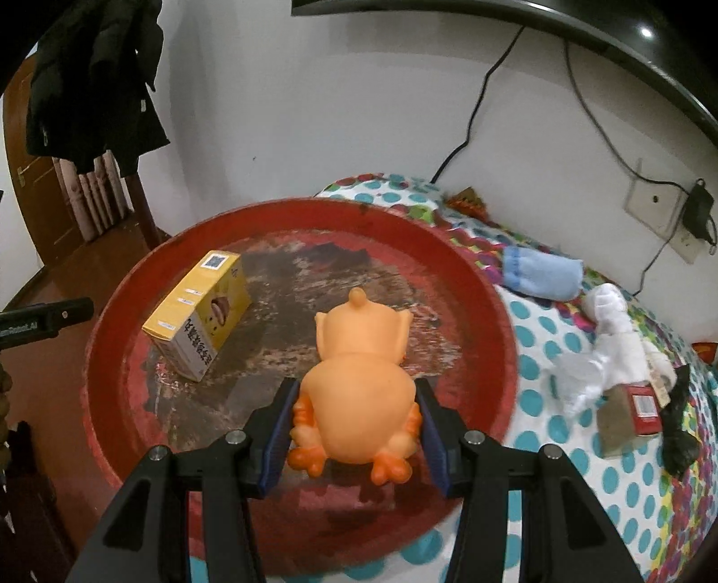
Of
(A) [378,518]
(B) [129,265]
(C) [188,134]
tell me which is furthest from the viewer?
(B) [129,265]

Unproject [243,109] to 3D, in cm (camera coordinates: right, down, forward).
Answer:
(-25.6, -46.6, 48.1)

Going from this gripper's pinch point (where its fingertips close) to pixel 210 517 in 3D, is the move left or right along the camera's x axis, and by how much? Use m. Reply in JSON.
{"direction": "left", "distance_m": 0.034}

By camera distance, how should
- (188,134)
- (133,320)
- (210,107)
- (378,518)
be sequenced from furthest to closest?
(188,134) > (210,107) > (133,320) > (378,518)

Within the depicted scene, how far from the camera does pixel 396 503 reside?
0.405 ft

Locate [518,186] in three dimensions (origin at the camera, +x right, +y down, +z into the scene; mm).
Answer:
(237, -176, 316)

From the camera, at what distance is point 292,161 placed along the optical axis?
1.690 ft

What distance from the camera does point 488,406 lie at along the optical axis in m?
0.149

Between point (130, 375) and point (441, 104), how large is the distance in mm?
482

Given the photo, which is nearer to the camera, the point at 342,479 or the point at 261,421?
the point at 261,421

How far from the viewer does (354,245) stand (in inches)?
11.44

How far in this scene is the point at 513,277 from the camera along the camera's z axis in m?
0.252

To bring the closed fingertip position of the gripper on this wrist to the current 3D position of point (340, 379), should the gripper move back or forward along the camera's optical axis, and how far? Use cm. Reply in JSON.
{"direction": "back", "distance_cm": 3.0}

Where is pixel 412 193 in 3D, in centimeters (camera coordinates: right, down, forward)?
(8.0, -15.7, 34.6)

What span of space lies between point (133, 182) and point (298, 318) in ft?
2.989

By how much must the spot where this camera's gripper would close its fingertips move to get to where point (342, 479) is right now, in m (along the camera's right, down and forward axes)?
(-0.007, 0.059, 0.005)

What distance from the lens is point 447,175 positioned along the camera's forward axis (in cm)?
37.1

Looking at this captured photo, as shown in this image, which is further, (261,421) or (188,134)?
(188,134)

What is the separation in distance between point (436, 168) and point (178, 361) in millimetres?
415

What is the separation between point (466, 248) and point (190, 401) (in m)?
0.319

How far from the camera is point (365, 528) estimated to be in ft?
0.367

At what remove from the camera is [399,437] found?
92mm

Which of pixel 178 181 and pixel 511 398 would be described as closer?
pixel 511 398

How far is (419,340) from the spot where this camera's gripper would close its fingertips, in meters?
0.092

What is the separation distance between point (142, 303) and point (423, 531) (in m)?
0.276

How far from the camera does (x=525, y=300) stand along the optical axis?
0.246 m

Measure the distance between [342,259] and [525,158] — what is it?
0.968 ft
